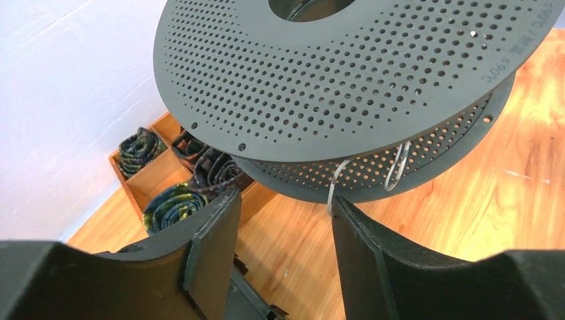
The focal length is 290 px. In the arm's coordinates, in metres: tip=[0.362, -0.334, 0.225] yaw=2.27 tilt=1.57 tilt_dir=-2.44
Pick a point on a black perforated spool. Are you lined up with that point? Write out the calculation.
Black perforated spool: pixel (312, 93)
Where the gripper would land, going straight down: (286, 198)
Offset right in the picture ≈ 0.027 m
Offset up in the picture ≈ 0.014 m
Picture right, in the arm's axes = (cos(yaw), sin(yaw)) = (cos(2.27), sin(2.27)) = (-0.644, 0.765)
Picture up, in the arm's axes = (-sin(yaw), cos(yaw)) = (-0.765, -0.644)
Move = offset right × picture right + offset up × picture up = 0.027 × (-0.644, 0.765) + 0.014 × (-0.765, -0.644) = (-0.028, 0.012) m
Target = tip + move = (0.362, -0.334) + (-0.028, 0.012) = (0.334, -0.322) m
Length of the move = √((-0.028)² + 0.012²) = 0.030 m
Lined up (within 0.02 m)? 0.030 ≥ 0.02, so no
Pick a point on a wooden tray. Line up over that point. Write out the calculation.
Wooden tray: pixel (165, 173)
Where the gripper would land, going straight down: (286, 198)
Offset right in the picture ≈ -0.272 m
Offset up in the picture ≈ 0.202 m
Picture right, in the arm's axes = (cos(yaw), sin(yaw)) = (cos(2.27), sin(2.27)) = (-0.644, 0.765)
Picture up, in the arm's axes = (-sin(yaw), cos(yaw)) = (-0.765, -0.644)
Move = offset right × picture right + offset up × picture up = -0.272 × (-0.644, 0.765) + 0.202 × (-0.765, -0.644) = (0.021, -0.338) m
Target = tip + move = (0.362, -0.334) + (0.021, -0.338) = (0.383, -0.672) m
Length of the move = √(0.021² + (-0.338)²) = 0.339 m
Lined up already (within 0.02 m)? 0.339 ≥ 0.02, so no
